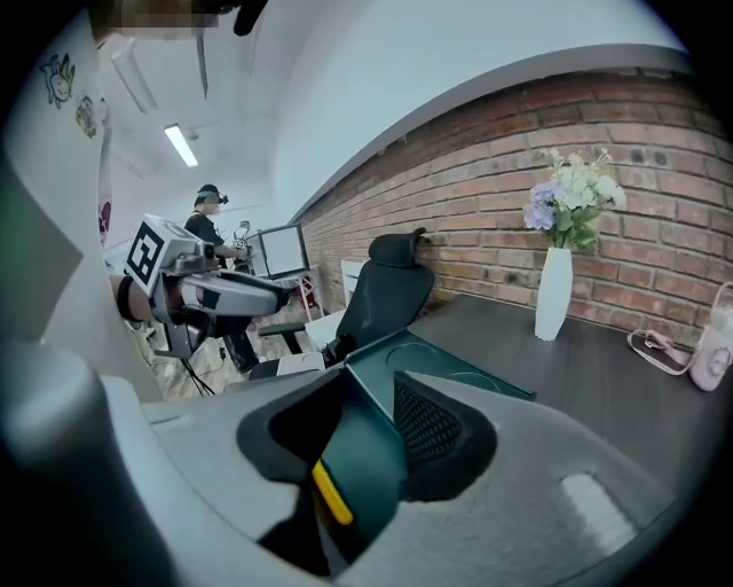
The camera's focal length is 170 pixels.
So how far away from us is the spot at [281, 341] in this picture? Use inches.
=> 69.2 in
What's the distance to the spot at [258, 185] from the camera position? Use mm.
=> 2744 mm
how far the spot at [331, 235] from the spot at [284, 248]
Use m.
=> 0.419 m
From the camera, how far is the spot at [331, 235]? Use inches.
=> 58.1 in
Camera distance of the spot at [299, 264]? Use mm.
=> 1441 mm
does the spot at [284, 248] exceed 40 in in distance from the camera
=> Yes
